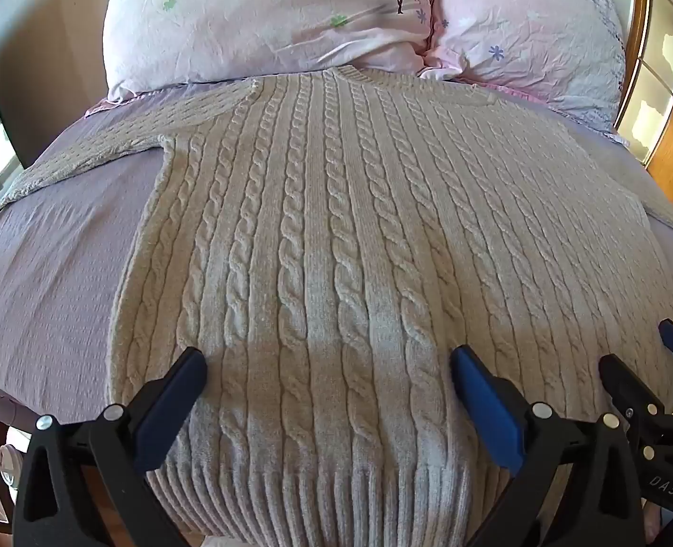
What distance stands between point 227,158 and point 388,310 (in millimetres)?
162

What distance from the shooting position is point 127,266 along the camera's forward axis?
0.131m

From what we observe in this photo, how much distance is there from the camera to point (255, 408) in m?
0.101

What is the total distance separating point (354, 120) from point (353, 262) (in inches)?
6.23

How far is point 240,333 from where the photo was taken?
11.7 cm

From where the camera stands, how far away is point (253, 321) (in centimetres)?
11.9

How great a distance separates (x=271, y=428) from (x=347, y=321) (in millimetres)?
53

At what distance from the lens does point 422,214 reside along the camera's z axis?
16.0 cm

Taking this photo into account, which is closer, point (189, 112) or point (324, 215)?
point (324, 215)

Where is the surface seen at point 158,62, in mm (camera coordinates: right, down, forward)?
(-254, -303, 274)

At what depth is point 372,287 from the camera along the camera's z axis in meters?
0.128

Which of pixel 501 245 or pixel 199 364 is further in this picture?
pixel 501 245

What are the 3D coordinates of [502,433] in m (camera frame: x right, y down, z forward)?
(0.051, 0.049, 0.069)

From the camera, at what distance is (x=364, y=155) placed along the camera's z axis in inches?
7.61

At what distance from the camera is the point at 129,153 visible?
216 mm

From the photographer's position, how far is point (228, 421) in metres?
0.098

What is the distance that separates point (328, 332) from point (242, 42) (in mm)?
382

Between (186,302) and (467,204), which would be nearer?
(186,302)

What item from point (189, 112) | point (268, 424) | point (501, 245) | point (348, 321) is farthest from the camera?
point (189, 112)

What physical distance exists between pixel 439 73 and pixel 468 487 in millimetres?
456

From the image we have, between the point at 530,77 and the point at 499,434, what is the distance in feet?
1.618

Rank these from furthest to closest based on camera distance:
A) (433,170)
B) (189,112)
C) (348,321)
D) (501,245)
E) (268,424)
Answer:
(189,112)
(433,170)
(501,245)
(348,321)
(268,424)

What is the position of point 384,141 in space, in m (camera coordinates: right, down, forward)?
(0.038, -0.103, 0.208)
